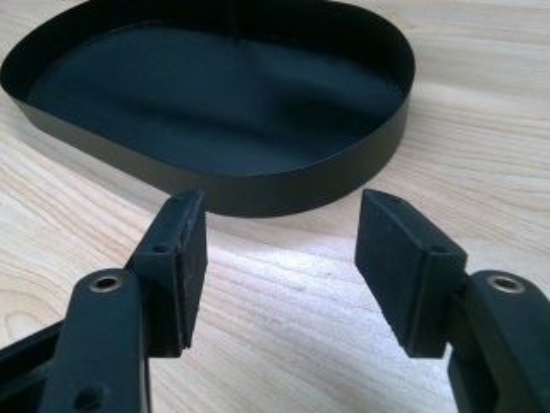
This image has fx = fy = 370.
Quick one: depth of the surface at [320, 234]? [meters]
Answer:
Approx. 0.168 meters
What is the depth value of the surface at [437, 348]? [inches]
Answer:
Approx. 3.2 inches
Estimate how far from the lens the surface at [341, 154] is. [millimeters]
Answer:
Approx. 154 millimeters
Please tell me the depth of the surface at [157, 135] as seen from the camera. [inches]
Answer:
Approx. 8.9 inches
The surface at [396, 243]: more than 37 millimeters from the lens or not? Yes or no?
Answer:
Yes
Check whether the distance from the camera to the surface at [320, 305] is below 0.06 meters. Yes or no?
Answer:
No
